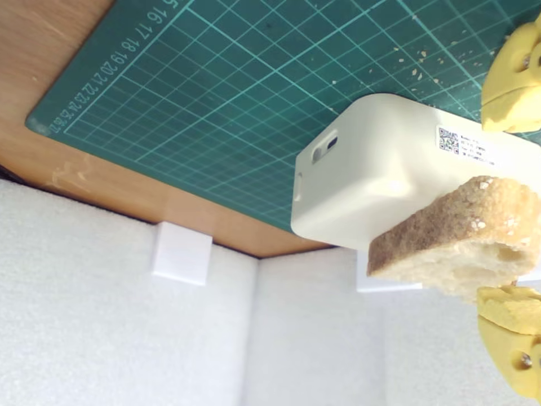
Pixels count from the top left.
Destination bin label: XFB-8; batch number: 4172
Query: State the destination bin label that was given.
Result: The destination bin label is XFB-8.
Query: The point at (372, 146) and the point at (17, 230): which of them is farther from the lens?
Result: the point at (17, 230)
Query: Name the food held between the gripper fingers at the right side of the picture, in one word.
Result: Bread
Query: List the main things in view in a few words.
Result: Bread, white device, green cutting mat, yellow gripper fingers, white walls
Query: Need to know the nearer one: the block near (386, 168) or the point at (15, 262).
Result: the block near (386, 168)
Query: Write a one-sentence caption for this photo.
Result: A yellow gripper holds a piece of crusty food beside a white device on a green cutting mat.
